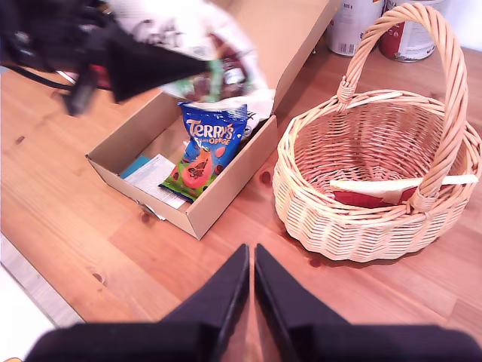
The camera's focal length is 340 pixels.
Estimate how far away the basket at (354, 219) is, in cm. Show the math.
Actual size ≈ 24.2 cm
Opposite edges: (307, 249), (464, 62)
Size in pixels = sqrt((464 - 307)^2 + (249 - 62)^2) = 244 px
Depth = focal length * actual size / size in pixels = 340 * 24.2 / 244 = 33.7 cm
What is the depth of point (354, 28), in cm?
61.4
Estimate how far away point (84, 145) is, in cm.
60.5
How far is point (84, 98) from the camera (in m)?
0.253
